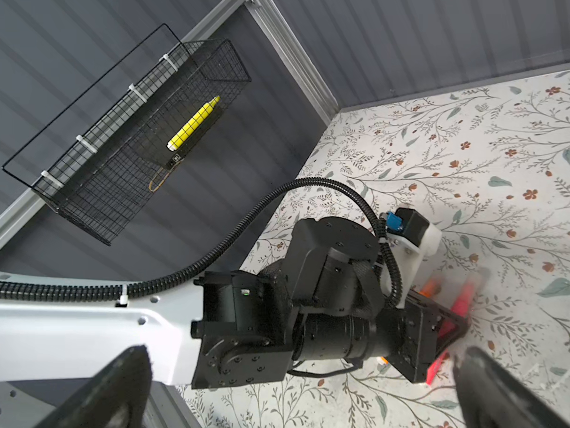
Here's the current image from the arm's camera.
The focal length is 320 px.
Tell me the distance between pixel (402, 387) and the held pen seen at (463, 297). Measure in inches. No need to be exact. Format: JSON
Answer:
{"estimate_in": 5}
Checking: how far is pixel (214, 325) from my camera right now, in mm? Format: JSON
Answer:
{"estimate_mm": 242}
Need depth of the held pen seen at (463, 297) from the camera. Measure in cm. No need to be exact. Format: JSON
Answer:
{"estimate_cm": 38}
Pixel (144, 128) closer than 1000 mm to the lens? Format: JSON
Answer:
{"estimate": true}
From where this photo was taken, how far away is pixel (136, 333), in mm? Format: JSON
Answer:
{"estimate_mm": 231}
